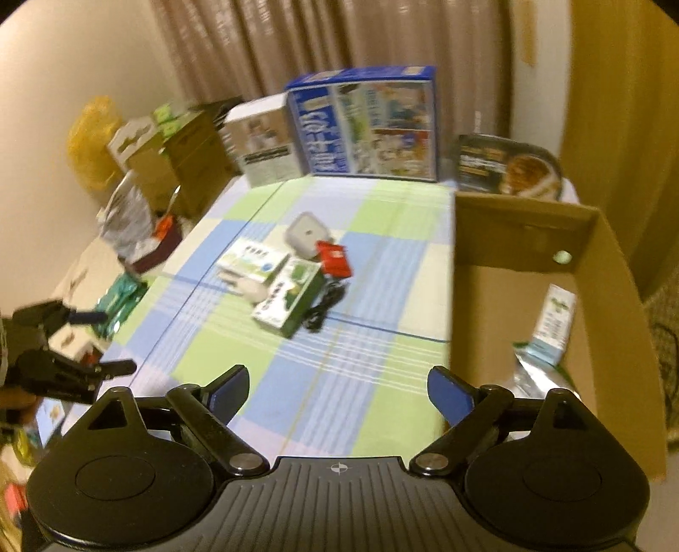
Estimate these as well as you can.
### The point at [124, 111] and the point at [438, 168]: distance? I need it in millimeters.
Roughly 1717 mm

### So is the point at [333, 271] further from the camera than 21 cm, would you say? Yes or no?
Yes

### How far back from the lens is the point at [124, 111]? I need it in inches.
Roughly 49.1 in

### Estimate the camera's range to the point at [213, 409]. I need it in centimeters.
Roughly 8.8 cm

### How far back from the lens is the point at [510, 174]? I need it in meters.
Roughly 0.437 m

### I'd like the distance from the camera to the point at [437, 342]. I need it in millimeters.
Roughly 366 mm

